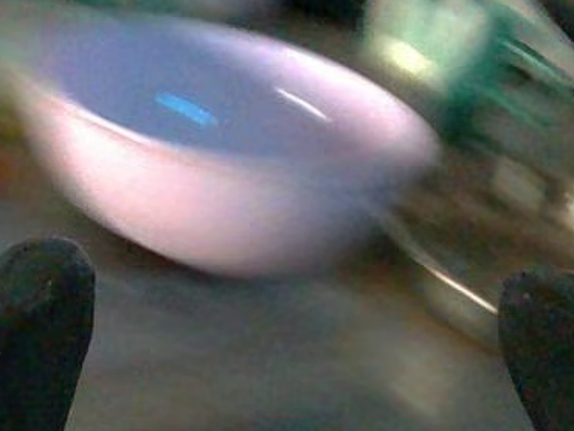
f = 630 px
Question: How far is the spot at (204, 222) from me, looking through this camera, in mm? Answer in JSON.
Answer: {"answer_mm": 199}

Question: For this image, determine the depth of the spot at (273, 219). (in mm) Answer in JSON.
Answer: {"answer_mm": 195}

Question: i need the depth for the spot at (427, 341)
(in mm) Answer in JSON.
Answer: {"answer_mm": 219}

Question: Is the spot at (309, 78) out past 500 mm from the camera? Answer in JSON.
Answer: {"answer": false}

